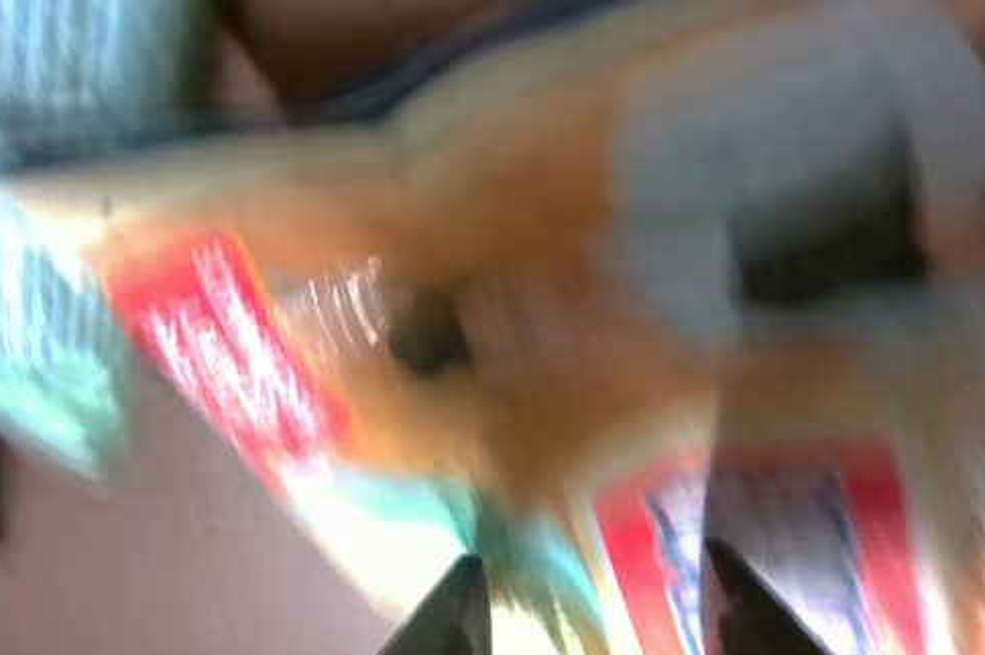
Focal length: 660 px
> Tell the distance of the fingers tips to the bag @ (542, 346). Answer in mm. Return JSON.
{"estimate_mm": 38}
